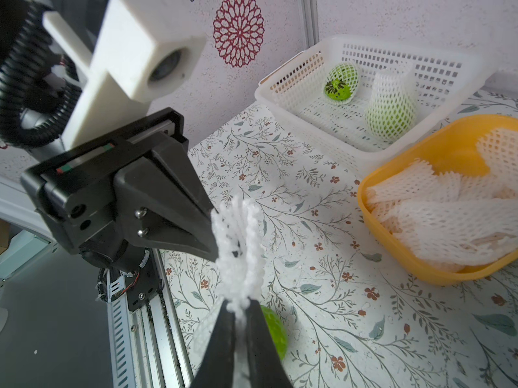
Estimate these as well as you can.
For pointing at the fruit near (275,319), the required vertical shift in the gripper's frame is down.
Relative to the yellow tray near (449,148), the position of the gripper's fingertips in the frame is lower.
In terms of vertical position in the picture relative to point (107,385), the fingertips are further up.
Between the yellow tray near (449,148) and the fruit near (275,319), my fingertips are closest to the fruit.
